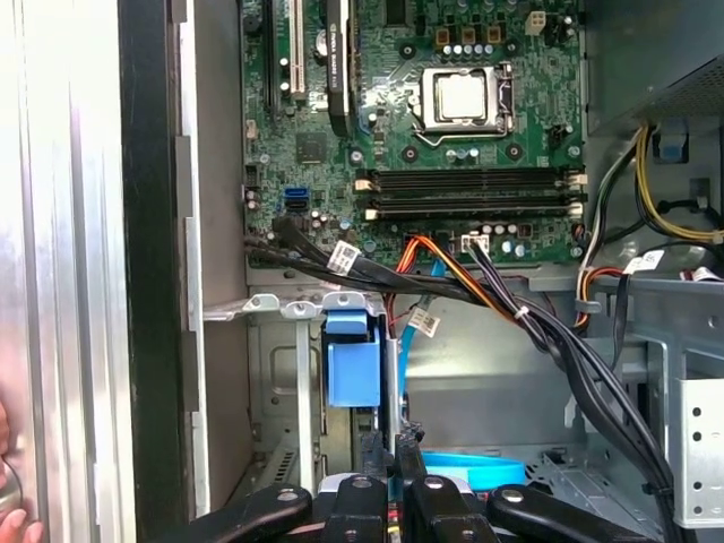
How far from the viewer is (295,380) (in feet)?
1.117

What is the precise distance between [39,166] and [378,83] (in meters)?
0.269

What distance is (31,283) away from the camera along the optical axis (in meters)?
0.345

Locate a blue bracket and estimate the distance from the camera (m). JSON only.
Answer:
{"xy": [353, 364], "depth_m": 0.186}

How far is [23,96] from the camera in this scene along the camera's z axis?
0.343 m

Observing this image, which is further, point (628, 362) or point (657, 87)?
point (628, 362)

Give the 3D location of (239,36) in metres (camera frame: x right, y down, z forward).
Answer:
(-0.090, -0.175, 0.324)

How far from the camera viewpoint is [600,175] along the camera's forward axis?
1.087 ft

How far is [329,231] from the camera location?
324mm

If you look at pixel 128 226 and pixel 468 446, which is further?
pixel 468 446

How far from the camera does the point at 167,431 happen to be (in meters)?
0.170

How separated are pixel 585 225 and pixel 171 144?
0.910 ft

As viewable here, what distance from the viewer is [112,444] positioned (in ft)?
1.137

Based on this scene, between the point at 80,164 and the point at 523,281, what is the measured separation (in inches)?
13.78

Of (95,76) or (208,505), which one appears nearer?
(208,505)

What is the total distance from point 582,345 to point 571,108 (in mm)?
178

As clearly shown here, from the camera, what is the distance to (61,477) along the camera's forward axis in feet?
1.141

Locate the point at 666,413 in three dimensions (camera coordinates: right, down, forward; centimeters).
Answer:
(15.6, 7.0, 22.6)
